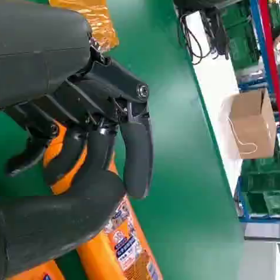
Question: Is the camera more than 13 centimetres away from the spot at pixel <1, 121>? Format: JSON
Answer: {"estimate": true}

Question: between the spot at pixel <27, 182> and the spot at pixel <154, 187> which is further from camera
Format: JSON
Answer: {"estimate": "spot at pixel <154, 187>"}

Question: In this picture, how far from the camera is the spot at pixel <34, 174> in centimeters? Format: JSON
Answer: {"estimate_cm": 26.5}

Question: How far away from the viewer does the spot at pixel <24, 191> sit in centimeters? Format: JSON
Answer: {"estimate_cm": 25.4}

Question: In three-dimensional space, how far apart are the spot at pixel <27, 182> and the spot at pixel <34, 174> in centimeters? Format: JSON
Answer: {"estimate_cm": 1.2}

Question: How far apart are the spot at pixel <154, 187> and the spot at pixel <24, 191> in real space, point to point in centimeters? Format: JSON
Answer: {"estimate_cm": 26.2}

